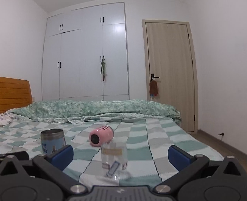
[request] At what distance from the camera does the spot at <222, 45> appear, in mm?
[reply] about 1474 mm
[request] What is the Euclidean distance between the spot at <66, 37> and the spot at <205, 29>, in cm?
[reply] about 250.4 cm
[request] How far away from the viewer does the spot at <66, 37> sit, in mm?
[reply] about 2528 mm
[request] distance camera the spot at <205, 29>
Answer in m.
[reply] about 1.842 m
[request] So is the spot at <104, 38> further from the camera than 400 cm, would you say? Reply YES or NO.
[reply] NO
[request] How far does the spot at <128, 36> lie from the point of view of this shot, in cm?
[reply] about 242.8 cm
